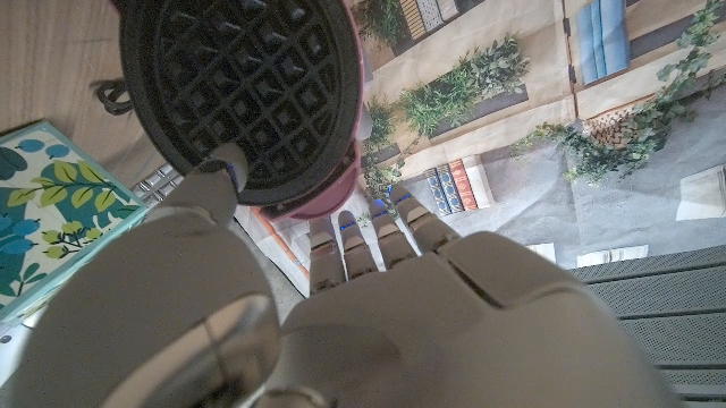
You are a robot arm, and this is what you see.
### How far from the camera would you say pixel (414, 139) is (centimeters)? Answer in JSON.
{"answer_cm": 62.5}

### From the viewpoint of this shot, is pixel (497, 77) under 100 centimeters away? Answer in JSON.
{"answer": true}

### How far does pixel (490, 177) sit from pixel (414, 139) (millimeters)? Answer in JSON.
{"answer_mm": 201}

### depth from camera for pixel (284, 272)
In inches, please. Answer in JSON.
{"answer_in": 44.7}

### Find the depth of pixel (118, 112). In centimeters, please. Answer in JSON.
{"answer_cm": 27.4}

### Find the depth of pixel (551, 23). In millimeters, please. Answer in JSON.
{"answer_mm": 441}

